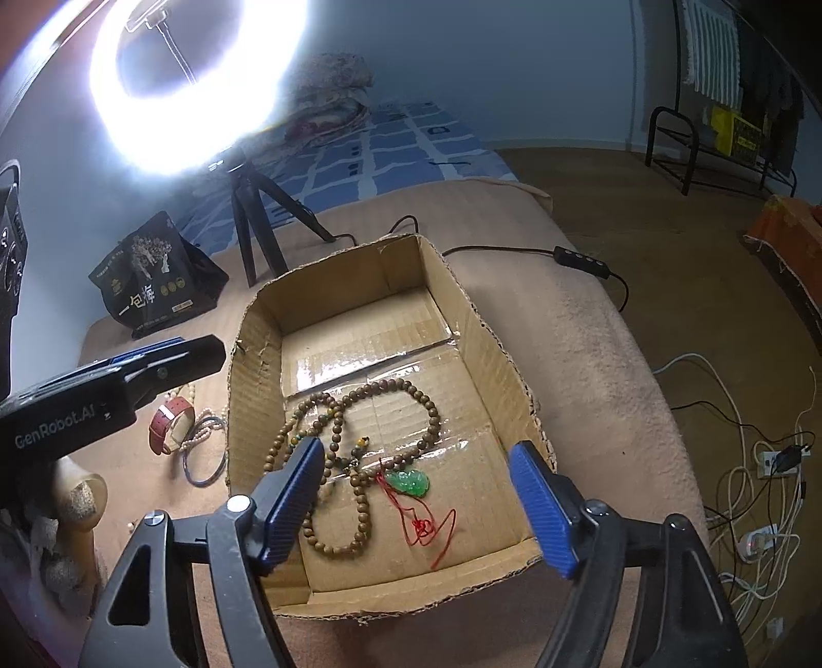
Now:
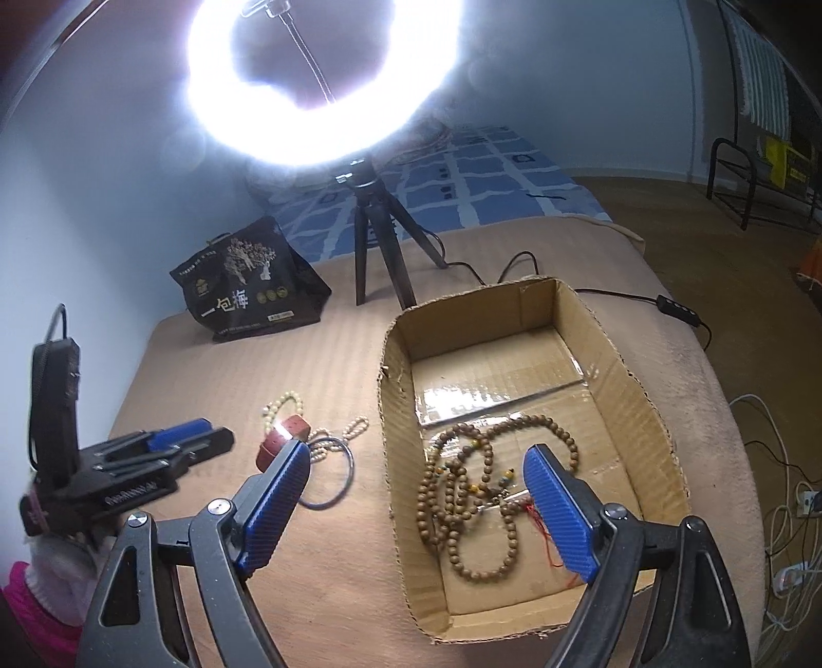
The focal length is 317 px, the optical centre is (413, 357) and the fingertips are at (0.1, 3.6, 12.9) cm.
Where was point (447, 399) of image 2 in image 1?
[309, 368]
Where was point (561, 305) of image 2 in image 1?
[425, 262]
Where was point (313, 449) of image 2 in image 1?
[200, 429]
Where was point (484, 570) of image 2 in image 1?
[337, 545]
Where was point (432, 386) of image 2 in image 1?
[298, 357]
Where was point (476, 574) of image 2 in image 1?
[329, 548]
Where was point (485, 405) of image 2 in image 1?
[344, 372]
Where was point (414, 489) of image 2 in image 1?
[262, 459]
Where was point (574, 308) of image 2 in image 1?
[434, 263]
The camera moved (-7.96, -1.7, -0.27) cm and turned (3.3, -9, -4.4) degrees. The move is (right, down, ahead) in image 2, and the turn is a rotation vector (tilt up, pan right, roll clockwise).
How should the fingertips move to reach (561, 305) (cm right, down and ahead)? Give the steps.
Same point in image 1: (425, 262)
Lens distortion: too large to triangulate
Depth by eye ≈ 27.2 cm
Right of the camera ≈ 13.9 cm
Down from the camera ≈ -4.9 cm
From the fingertips = (right, down, depth) − fingertips = (13.9, -4.9, 27.2) − (0.1, 3.6, 12.9) = (13.8, -8.5, 14.3) cm
Between the fingers? no
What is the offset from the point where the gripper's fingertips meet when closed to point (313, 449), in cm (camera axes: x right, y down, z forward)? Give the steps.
Same point in image 1: (200, 429)
Lens distortion: too large to triangulate
Depth by eye ≈ 29.1 cm
Right of the camera ≈ -9.9 cm
Down from the camera ≈ 9.1 cm
From the fingertips = (right, down, depth) − fingertips = (-9.9, 9.1, 29.1) − (0.1, 3.6, 12.9) = (-10.0, 5.5, 16.2) cm
Between the fingers? no
